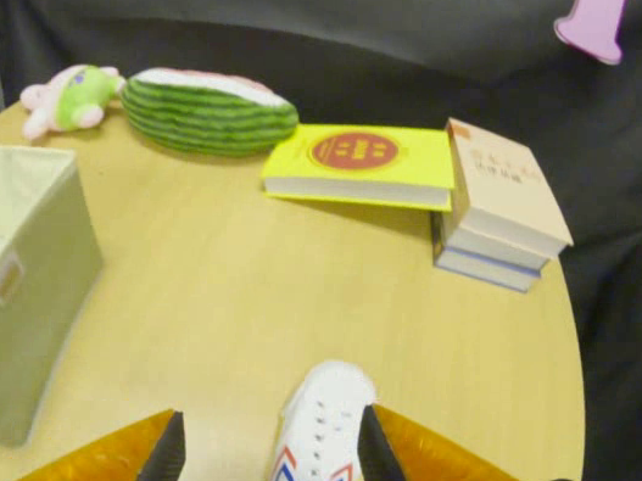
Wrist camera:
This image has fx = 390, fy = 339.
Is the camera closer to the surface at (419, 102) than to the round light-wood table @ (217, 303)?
no
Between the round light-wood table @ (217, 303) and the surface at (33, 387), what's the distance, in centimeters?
Straight line: 22.5 centimeters.
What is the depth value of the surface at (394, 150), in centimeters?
It's about 56.5 centimeters away.
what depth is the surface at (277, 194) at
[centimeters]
Depth: 57.3 centimeters.
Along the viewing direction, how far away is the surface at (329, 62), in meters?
The surface at (329, 62) sits about 0.679 meters away.
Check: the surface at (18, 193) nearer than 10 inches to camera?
no
